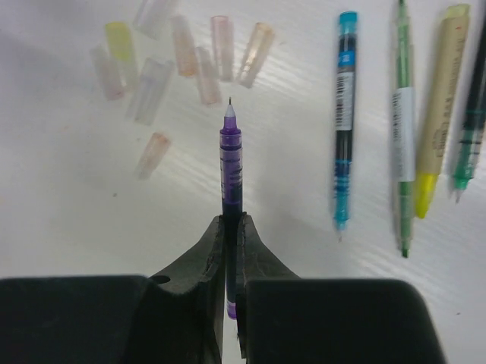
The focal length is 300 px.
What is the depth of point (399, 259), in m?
0.171
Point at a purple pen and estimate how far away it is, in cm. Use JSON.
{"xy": [230, 134], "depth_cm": 12.7}
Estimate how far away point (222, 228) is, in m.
0.122
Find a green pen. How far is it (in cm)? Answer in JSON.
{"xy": [404, 96], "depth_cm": 15.3}
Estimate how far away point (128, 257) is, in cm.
21.6
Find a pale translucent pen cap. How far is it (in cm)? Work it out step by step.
Position in the image: (262, 38)
Opposite edges: (243, 85), (267, 25)
Apparent size = sqrt((267 - 243)^2 + (85 - 25)^2) = 65 px
True size ≈ 3.5 cm
Distance = focal length * true size / apparent size = 300 * 3.5 / 65 = 16.2 cm
